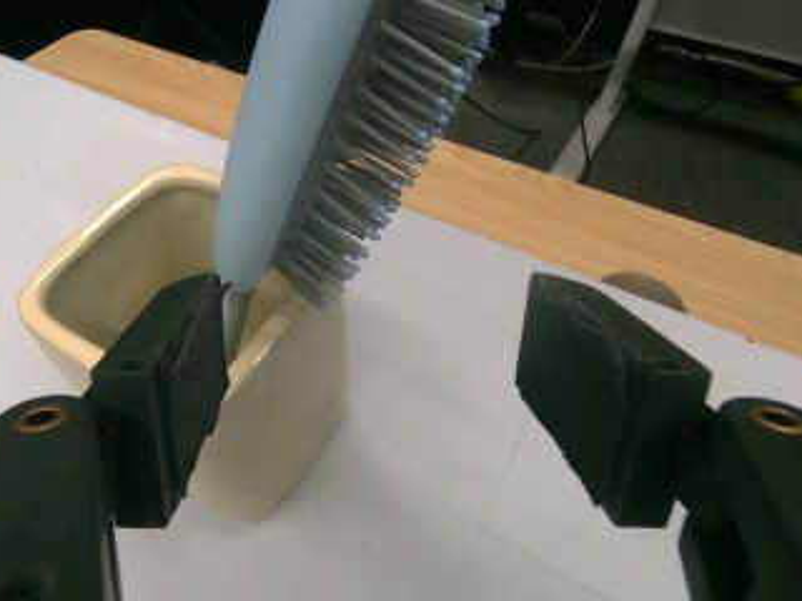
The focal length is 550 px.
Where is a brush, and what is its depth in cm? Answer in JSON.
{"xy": [362, 68], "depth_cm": 11.2}
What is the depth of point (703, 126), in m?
1.459
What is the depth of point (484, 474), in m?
0.232
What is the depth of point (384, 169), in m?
0.125
